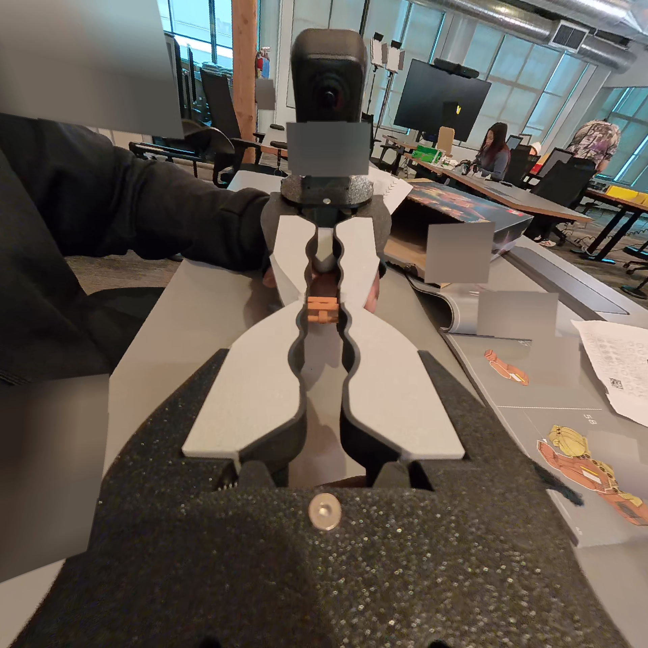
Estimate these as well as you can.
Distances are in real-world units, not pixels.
measured distance point (x=207, y=335) to point (x=620, y=379):
0.428 metres.
point (x=300, y=286) distance from viewpoint:
0.158 metres.
point (x=226, y=620) observed depth:
0.038 metres.
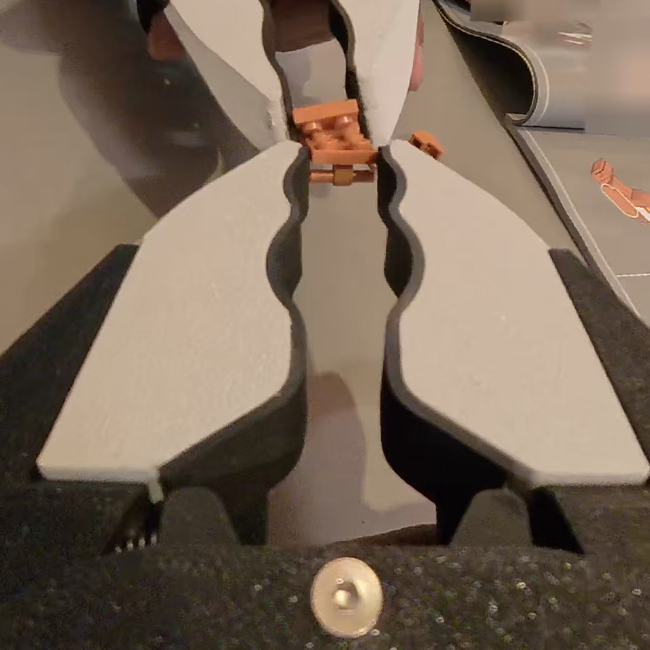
measured distance point (x=24, y=55) to point (x=642, y=580):
0.264 metres.
point (x=642, y=580) distance from viewpoint:
0.060 metres.
point (x=591, y=485) observed depth:
0.067 metres.
